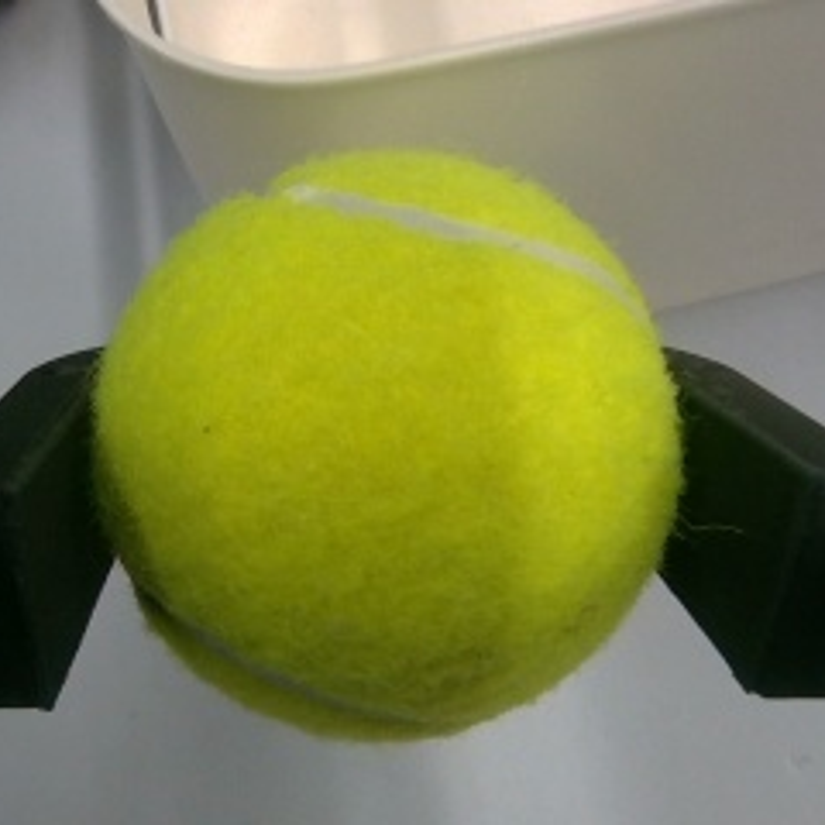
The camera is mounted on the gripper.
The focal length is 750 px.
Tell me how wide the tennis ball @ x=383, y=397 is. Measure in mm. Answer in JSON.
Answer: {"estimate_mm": 62}
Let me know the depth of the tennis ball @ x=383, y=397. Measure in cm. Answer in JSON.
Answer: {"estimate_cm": 6.9}
